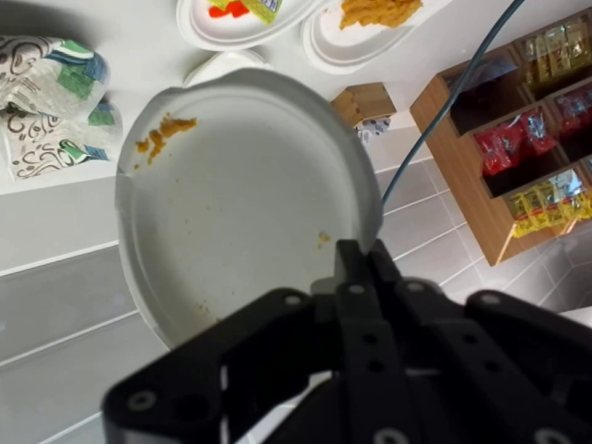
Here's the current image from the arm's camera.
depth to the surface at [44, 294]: 53.2 centimeters
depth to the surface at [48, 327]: 52.5 centimeters
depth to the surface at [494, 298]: 12.3 centimeters
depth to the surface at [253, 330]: 10.6 centimeters
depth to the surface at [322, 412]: 8.5 centimeters
